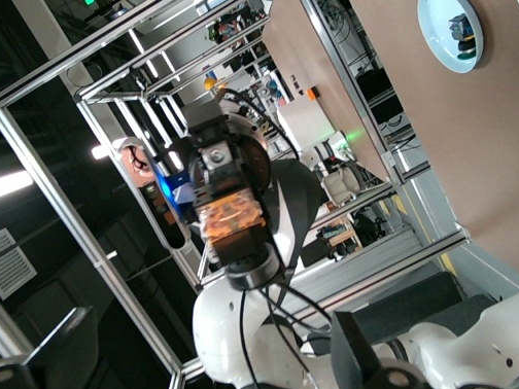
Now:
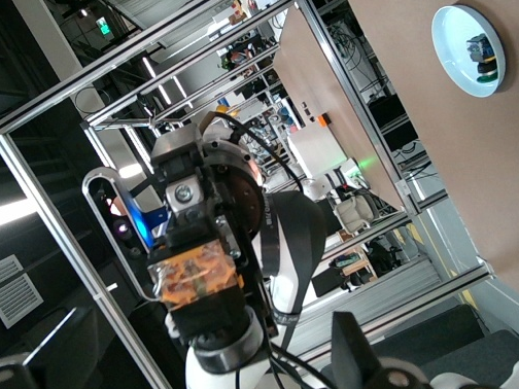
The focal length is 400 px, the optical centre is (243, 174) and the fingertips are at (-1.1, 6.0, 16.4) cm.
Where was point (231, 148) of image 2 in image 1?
[239, 120]
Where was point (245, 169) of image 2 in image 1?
[254, 138]
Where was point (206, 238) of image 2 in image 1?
[239, 187]
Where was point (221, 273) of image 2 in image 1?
[249, 213]
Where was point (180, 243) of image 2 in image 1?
[219, 191]
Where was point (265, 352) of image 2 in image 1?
[280, 276]
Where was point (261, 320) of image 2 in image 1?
[276, 253]
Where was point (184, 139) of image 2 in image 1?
[212, 112]
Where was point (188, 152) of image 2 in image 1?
[218, 123]
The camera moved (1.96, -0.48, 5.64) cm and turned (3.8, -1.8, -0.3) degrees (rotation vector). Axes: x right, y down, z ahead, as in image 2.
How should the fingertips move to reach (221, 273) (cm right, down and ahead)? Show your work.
Match in image 1: (249, 213)
Lens distortion: small
With the camera's turn undone = (249, 213) rotated by (-3.8, 1.8, 0.3) degrees = (261, 240)
Parallax in x = 261 - 221 = 40 px
Pixels from centre = 261 - 243 = 18 px
Depth = (focal length * move right - pixels from centre * move ahead) / parallax = (400 * 1.96 - 18 * 5.64) / 40 = (784 - 101.52) / 40 = 682.48 / 40 = 17.1 cm
Right of the camera = (x - centre x) * depth / focal length = (221 - 243) * 17.1 / 400 = -0.9 cm
Down from the camera = (y - centre y) * depth / focal length = (273 - 174) * 17.1 / 400 = 4.2 cm
From the fingertips = (right, down, depth) - fingertips = (-0.9, 4.2, 17.1) - (-1.1, 6.0, 16.4) = (0.2, -1.8, 0.7) cm
Between the fingers? maybe
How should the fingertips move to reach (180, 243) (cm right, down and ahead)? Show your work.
Match in image 1: (219, 191)
Lens distortion: small
With the camera's turn undone = (219, 191) rotated by (-3.8, 1.8, 0.3) degrees = (231, 218)
Parallax in x = 231 - 180 = 51 px
Pixels from centre = 231 - 243 = -12 px
Depth = (focal length * move right - pixels from centre * move ahead) / parallax = (400 * 1.96 - (-12) * 5.64) / 51 = (784 - (-67.68)) / 51 = 851.68 / 51 = 16.7 cm
Right of the camera = (x - centre x) * depth / focal length = (180 - 243) * 16.7 / 400 = -2.6 cm
Down from the camera = (y - centre y) * depth / focal length = (243 - 174) * 16.7 / 400 = 2.9 cm
From the fingertips = (right, down, depth) - fingertips = (-2.6, 2.9, 16.7) - (-1.1, 6.0, 16.4) = (-1.5, -3.1, 0.3) cm
Between the fingers? no
